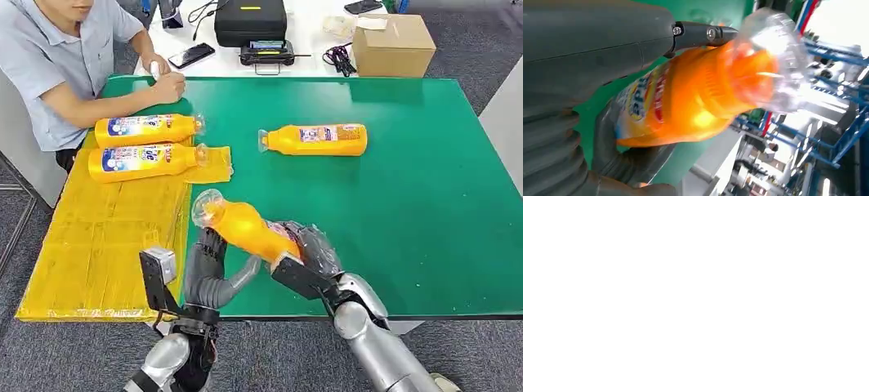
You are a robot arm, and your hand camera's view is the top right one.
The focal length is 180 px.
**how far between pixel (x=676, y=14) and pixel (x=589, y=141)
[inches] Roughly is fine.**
Just about 12 inches.

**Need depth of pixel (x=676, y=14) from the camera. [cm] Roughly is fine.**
Roughly 38 centimetres from the viewpoint.

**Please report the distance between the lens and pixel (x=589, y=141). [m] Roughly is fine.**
That's 0.30 metres.

